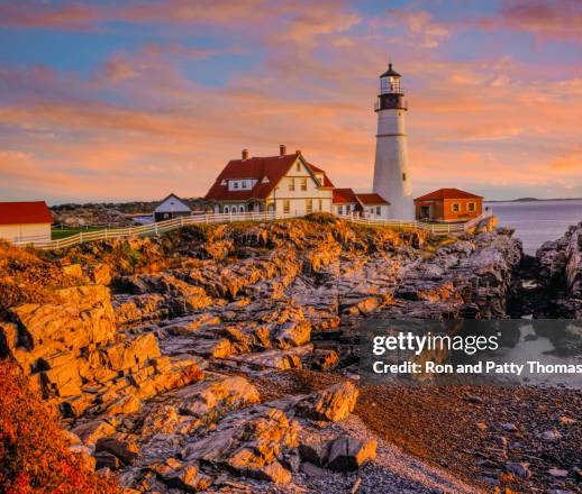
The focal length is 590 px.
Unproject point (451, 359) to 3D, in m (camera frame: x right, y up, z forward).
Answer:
(7.72, -5.45, 28.33)

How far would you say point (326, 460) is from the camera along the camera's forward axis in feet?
46.6

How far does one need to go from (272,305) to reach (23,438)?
64.5ft

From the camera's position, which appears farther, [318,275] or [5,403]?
[318,275]

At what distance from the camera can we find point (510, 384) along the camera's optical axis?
24.2m

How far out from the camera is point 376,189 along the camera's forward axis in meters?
62.7

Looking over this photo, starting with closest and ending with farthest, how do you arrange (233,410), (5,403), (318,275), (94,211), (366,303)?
(5,403), (233,410), (366,303), (318,275), (94,211)

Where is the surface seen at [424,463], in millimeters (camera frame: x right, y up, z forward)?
(3449, -5602, 15185)

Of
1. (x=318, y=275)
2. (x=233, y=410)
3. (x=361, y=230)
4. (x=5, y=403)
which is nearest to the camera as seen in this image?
(x=5, y=403)

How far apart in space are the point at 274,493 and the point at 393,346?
14827 mm

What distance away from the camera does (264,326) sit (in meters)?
26.4

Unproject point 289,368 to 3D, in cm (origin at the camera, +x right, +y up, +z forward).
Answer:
(-6, -467, 2255)

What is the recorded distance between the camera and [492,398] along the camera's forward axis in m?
21.9

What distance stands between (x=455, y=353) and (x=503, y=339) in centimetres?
561

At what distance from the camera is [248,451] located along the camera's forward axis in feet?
45.2

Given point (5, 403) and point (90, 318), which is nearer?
point (5, 403)

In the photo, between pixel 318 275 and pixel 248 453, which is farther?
pixel 318 275

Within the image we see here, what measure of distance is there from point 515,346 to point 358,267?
42.5 feet

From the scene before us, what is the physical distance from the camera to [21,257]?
2174 cm

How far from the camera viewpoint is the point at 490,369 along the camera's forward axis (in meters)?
27.1

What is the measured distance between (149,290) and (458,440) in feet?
65.2

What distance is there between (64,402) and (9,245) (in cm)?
1394

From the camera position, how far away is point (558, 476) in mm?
15526
